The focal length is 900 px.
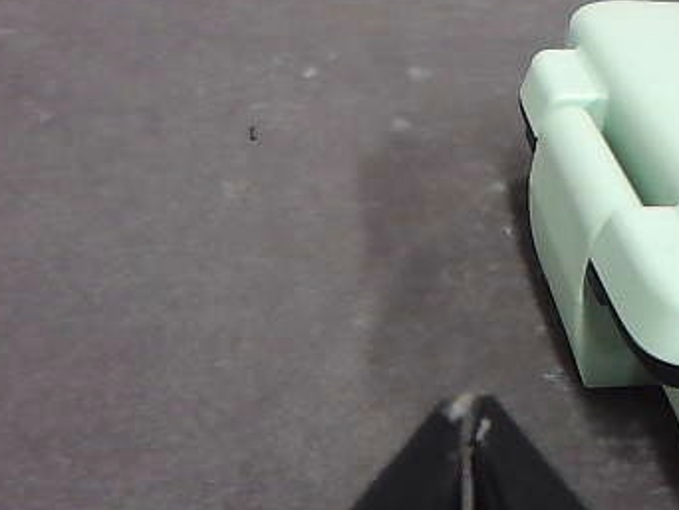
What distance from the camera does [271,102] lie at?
0.497m

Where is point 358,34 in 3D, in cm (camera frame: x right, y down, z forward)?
(1.2, -14.3, 58.1)

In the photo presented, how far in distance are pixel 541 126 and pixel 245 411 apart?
14.8 cm

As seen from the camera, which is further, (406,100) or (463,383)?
(406,100)

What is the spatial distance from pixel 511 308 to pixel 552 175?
0.058 m

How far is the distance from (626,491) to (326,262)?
153 mm

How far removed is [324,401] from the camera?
1.002 ft

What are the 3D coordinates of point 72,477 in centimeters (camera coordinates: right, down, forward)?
(-7.7, 6.5, 28.3)

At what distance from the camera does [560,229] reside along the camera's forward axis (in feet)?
0.997

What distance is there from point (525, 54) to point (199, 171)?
0.785 feet

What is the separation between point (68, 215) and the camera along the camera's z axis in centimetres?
40.1

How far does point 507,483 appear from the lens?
0.094m

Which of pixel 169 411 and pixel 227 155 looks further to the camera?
pixel 227 155

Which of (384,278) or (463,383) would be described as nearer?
(463,383)

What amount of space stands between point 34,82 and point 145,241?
17.5cm

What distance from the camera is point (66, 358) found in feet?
1.069

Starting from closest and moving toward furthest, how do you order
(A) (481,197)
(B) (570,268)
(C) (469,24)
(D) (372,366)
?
(B) (570,268) < (D) (372,366) < (A) (481,197) < (C) (469,24)

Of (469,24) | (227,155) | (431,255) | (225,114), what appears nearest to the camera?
(431,255)

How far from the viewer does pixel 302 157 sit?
0.445 m

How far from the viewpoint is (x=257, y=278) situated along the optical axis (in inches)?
14.25

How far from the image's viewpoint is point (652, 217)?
0.824ft

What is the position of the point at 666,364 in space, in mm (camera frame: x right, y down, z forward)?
(85, 29, 228)

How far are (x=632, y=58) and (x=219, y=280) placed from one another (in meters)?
0.181
